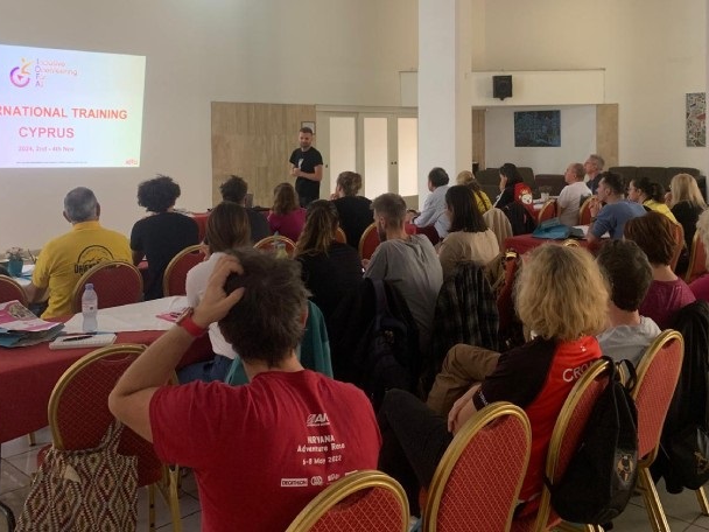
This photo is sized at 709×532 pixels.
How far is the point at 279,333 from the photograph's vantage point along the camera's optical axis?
186 cm

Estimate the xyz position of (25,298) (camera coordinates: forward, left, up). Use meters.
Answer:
(4.23, 1.67, -0.16)

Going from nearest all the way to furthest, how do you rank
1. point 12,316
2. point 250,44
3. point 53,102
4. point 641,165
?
point 12,316, point 53,102, point 250,44, point 641,165

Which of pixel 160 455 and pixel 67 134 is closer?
pixel 160 455

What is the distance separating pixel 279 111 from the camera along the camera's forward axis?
40.1 ft

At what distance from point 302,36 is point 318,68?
57 cm

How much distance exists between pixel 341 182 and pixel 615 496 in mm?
5190

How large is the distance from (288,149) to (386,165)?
7.97 feet

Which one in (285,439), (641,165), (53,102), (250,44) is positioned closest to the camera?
(285,439)

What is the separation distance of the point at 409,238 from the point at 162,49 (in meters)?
7.49

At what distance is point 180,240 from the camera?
211 inches

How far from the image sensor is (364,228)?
6.93 meters

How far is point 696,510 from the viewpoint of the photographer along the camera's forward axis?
3414 millimetres

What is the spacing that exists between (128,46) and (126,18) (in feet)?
1.10

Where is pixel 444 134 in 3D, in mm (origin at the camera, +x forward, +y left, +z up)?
(10626, -1183, 1716)

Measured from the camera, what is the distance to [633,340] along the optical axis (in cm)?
284

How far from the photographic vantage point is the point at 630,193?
684 centimetres

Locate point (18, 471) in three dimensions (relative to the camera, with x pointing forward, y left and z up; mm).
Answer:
(4061, 1635, -1002)

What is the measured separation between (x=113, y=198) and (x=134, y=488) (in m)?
8.13

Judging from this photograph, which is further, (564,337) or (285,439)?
(564,337)

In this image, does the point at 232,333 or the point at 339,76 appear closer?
the point at 232,333

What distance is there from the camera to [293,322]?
189 centimetres

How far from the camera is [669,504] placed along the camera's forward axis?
11.4 ft
